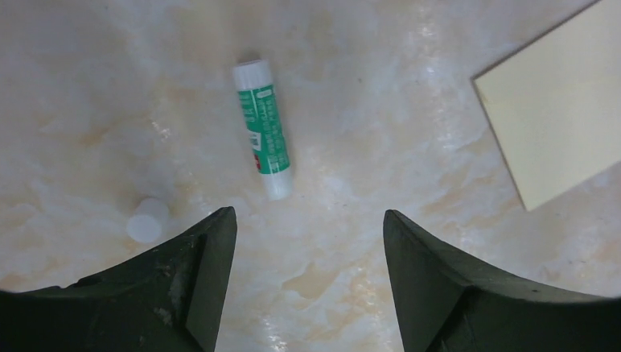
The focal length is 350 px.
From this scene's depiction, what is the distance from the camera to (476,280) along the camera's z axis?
0.075m

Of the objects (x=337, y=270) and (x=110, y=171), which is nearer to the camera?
(x=110, y=171)

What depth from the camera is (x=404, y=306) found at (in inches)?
4.59

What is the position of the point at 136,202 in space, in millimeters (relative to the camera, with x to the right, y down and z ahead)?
(-108, 16, 213)

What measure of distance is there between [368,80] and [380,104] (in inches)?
0.63

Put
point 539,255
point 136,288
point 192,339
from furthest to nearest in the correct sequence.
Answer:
point 539,255, point 192,339, point 136,288

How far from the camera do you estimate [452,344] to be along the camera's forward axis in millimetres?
77

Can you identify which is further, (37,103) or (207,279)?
(37,103)

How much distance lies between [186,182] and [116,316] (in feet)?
0.525

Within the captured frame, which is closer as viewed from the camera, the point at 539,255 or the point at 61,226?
the point at 61,226

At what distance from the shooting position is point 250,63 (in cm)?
17.6

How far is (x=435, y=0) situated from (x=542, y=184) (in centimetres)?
14.7

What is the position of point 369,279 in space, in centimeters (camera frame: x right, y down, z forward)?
(4.4, 7.7, 25.7)

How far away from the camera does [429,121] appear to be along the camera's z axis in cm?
21.3

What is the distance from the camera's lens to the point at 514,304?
0.054 m

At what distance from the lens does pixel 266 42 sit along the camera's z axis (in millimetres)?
185

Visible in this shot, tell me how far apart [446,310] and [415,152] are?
0.151 m

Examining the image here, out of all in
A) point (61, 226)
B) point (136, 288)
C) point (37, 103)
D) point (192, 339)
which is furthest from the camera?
point (61, 226)

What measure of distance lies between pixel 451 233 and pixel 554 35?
138 mm

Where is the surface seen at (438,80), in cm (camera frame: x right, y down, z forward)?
(7.5, -5.6, 20.3)

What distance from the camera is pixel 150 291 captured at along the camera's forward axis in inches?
2.82

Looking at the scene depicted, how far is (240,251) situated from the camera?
235 mm
